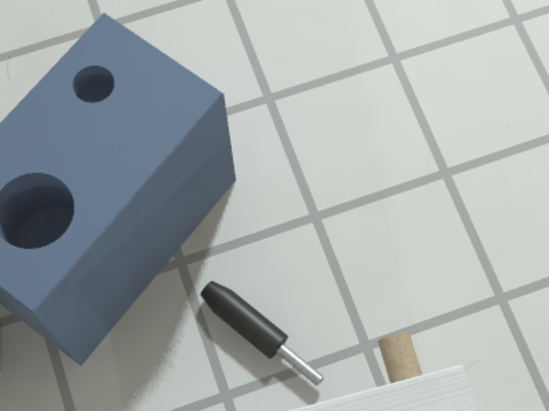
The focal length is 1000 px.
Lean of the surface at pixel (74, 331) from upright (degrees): 0 deg
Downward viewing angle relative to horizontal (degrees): 68 deg
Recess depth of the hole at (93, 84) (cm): 1.1 centimeters
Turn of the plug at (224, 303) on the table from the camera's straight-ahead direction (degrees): 47 deg
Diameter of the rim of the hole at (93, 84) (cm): 1.2 centimeters
